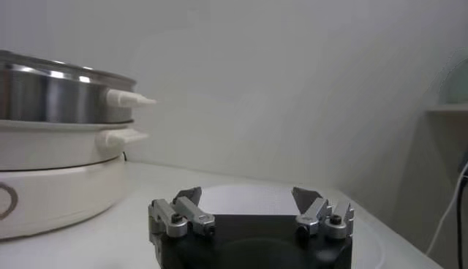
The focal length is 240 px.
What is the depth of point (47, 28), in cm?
67.6
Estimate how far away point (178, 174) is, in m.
0.665
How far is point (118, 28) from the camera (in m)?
0.677
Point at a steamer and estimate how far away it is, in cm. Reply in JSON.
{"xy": [59, 156], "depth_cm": 31.0}
